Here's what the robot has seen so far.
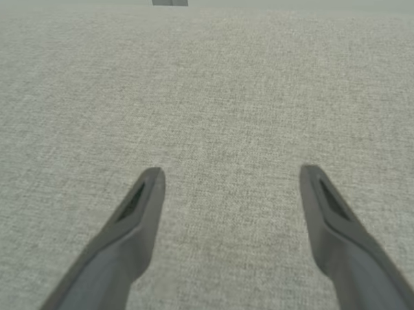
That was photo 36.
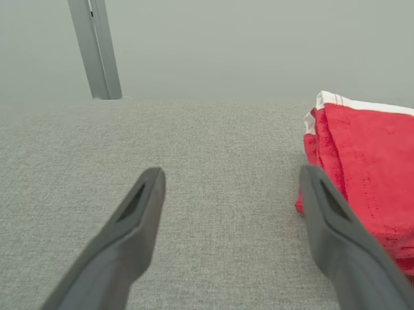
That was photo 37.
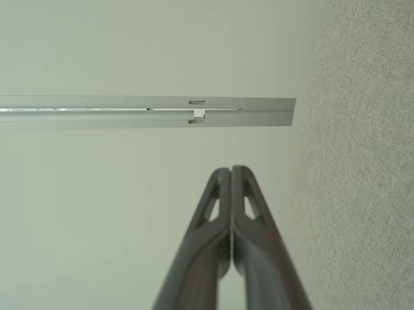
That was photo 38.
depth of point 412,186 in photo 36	14.4 centimeters.
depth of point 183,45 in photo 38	68.1 centimeters.
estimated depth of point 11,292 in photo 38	106.7 centimeters.
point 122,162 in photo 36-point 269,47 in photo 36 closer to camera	Point 122,162 in photo 36.
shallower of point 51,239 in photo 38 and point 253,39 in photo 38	Point 253,39 in photo 38.
